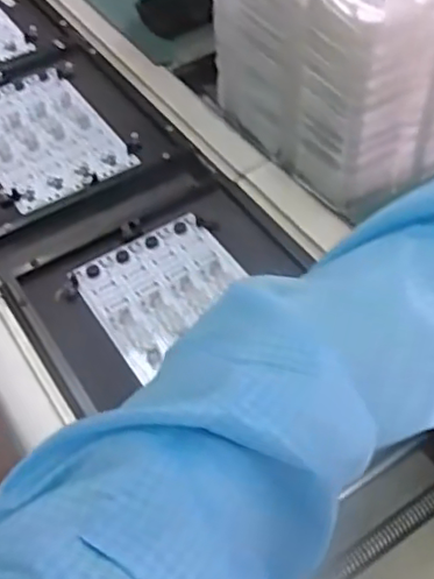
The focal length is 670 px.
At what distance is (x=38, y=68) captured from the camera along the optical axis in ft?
2.644

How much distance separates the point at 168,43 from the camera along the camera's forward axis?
0.808 metres

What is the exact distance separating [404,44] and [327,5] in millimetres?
70

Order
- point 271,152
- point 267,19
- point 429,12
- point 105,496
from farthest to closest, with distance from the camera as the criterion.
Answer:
point 271,152, point 267,19, point 429,12, point 105,496

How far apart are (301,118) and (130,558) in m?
0.469

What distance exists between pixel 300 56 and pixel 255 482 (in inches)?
16.10

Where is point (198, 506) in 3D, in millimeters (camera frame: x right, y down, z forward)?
(-7, 79, 240)

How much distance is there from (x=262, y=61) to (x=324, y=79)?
94 mm

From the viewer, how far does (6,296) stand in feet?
1.917

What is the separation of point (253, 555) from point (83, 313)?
34.9 cm

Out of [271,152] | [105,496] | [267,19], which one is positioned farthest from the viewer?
[271,152]

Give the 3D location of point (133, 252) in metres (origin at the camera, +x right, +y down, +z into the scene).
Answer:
(-0.076, -0.033, 0.610)

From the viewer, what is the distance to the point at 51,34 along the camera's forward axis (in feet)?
2.795

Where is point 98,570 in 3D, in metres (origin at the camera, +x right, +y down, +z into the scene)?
(-0.039, 0.093, 0.216)

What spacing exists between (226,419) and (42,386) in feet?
0.987

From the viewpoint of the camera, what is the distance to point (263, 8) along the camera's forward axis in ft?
1.905

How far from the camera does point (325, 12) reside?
1.704 feet

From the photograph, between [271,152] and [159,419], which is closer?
[159,419]

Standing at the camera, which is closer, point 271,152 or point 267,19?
point 267,19

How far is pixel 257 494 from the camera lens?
262 mm

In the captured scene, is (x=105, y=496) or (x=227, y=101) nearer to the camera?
(x=105, y=496)

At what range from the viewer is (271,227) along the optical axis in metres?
0.622

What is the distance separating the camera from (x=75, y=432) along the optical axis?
0.271m
